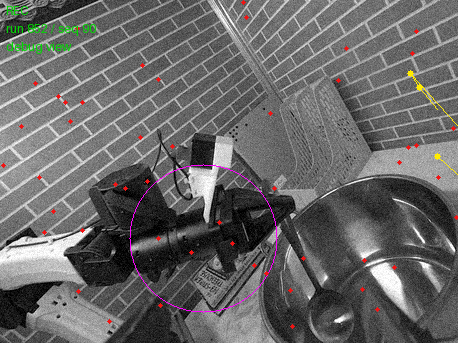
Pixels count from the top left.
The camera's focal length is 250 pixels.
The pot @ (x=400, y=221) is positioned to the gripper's right.
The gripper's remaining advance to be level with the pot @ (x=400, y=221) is 10 inches.
